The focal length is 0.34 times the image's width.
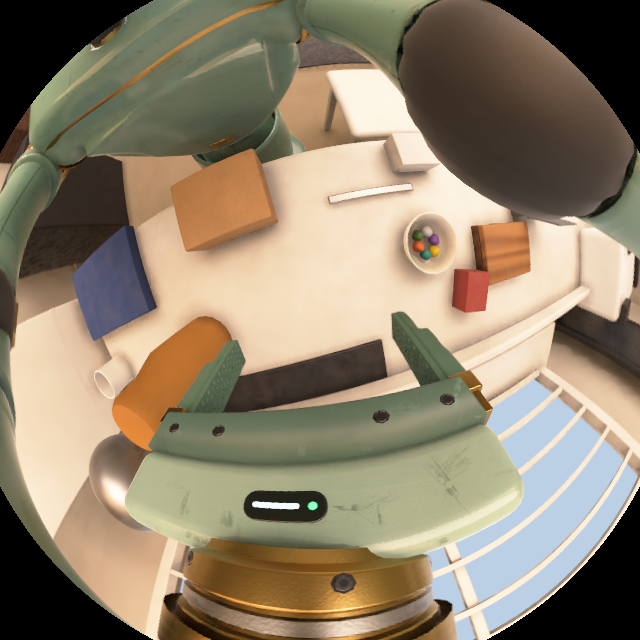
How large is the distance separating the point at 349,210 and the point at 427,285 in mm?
229

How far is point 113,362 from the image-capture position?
39.9 centimetres

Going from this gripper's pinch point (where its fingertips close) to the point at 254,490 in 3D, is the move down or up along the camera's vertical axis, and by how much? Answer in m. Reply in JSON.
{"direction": "down", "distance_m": 0.027}

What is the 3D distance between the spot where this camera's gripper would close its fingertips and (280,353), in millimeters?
324

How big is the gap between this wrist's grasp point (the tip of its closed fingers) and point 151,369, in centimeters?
24.8

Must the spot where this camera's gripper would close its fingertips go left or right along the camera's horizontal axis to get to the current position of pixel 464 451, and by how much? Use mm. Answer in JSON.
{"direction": "right", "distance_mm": 38}

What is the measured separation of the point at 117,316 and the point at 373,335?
2.036 ft

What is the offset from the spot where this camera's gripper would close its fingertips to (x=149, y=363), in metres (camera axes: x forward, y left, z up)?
(0.089, 0.241, -0.049)

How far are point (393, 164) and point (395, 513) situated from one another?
18.56 inches

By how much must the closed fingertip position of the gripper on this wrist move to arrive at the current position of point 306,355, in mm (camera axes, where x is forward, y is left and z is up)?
(313, 25, -63)

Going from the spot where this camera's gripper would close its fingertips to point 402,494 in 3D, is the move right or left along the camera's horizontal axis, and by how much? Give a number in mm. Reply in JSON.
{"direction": "right", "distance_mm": 21}

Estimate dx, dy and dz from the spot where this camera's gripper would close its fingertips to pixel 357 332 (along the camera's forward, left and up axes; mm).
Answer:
(303, -84, -13)

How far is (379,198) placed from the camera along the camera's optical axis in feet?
1.21

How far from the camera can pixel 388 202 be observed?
37.1 centimetres

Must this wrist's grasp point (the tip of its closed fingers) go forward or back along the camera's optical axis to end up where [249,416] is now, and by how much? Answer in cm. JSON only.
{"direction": "back", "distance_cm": 8.9}

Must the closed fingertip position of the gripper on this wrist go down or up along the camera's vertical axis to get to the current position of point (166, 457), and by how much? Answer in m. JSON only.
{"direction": "down", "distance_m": 0.030}

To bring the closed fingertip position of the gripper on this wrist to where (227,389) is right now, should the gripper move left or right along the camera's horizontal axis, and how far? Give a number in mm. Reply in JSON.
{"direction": "left", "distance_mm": 53}

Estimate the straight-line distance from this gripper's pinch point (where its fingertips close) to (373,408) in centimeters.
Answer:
9.7

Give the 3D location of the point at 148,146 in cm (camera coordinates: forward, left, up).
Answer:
(21.4, 31.3, 31.7)

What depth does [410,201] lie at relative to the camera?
14.62 inches
